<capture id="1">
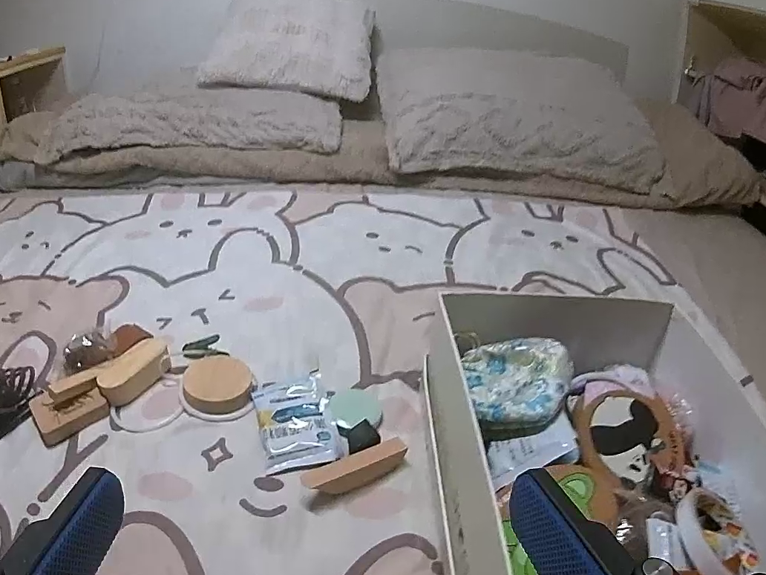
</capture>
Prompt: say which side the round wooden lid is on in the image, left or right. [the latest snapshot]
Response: Left

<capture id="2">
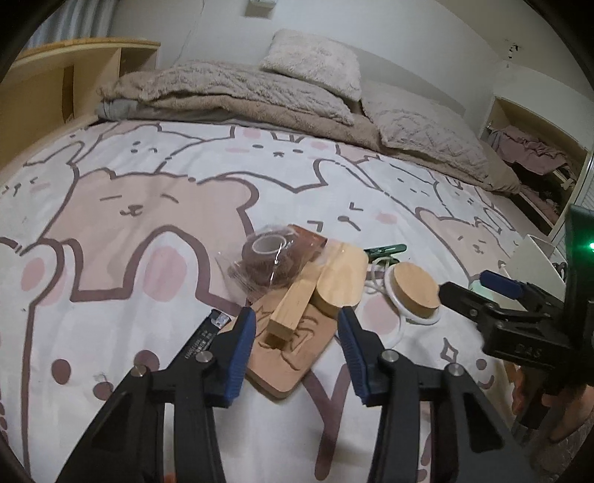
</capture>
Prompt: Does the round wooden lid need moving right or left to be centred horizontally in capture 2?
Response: Left

